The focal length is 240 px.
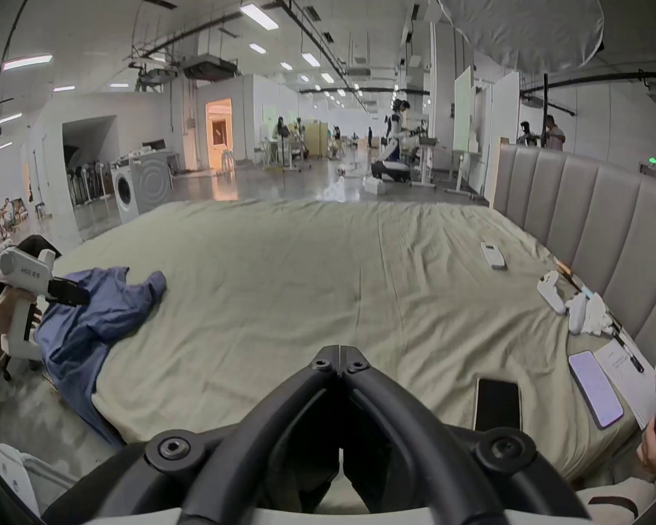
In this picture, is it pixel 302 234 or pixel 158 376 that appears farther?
pixel 302 234

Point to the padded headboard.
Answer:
[603,200]

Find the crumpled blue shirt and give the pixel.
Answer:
(96, 315)

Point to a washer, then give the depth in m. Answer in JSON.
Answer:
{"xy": [140, 186], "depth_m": 2.107}

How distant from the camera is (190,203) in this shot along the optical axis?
1271 mm

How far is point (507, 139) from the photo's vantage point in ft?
2.81

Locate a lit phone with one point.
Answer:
[595, 387]

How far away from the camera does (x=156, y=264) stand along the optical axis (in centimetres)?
61.4

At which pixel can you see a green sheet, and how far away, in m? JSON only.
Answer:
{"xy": [308, 281], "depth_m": 0.544}

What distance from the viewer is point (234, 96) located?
5.80 meters

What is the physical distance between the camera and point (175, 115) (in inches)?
221.13

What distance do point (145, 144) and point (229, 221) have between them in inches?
289.49

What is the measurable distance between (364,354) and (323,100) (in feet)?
24.89

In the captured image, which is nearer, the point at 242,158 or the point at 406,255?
the point at 406,255

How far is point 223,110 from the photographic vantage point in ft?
19.79

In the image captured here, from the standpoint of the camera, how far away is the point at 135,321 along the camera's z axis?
1.265ft

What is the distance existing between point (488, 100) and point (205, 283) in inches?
157.64

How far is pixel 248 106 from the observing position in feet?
19.37

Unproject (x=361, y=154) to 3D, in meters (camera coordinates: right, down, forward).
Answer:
(0.928, -3.026, 6.286)

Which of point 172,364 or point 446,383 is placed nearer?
point 446,383

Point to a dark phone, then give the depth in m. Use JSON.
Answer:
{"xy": [496, 404], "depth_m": 0.242}

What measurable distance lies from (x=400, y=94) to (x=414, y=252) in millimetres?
7160

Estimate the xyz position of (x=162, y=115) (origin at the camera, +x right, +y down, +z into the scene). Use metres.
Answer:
(-5.345, -4.495, 5.490)
